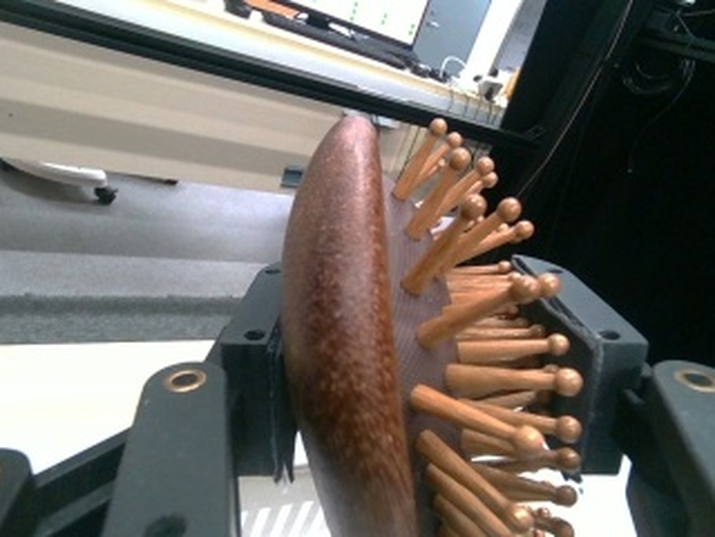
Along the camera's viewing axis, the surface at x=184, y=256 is one hundred fifty-five centimetres out.
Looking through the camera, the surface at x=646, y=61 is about one hundred eighteen centimetres away.
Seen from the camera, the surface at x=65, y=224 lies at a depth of one hundred forty-seven centimetres.
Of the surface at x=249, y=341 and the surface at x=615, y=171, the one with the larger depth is the surface at x=615, y=171.
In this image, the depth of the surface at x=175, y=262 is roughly one hundred fifty centimetres.
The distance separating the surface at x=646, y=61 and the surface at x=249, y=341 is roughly one hundred forty-two centimetres.
